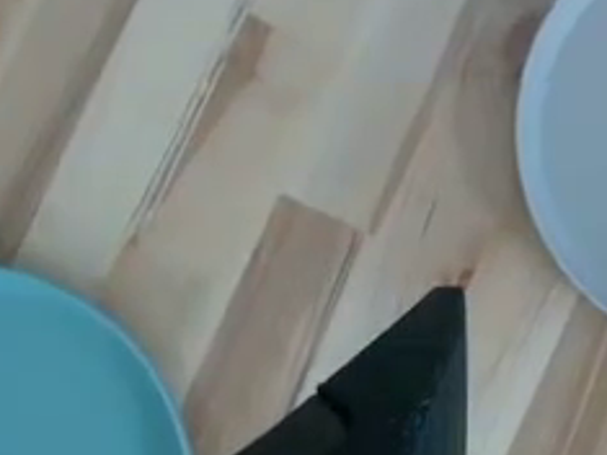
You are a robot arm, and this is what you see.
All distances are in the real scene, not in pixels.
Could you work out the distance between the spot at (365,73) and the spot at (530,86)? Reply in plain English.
Best guess: 7 centimeters.
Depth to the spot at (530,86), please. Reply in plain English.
33 centimeters or so.
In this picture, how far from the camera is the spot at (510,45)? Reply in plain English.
About 35 centimeters from the camera.
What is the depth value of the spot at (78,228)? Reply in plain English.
Roughly 38 centimeters from the viewpoint.
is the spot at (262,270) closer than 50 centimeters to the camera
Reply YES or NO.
YES
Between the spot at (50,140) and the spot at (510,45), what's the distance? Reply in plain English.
The distance is about 20 centimeters.
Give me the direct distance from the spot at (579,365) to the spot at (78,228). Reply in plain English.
That's roughly 22 centimeters.
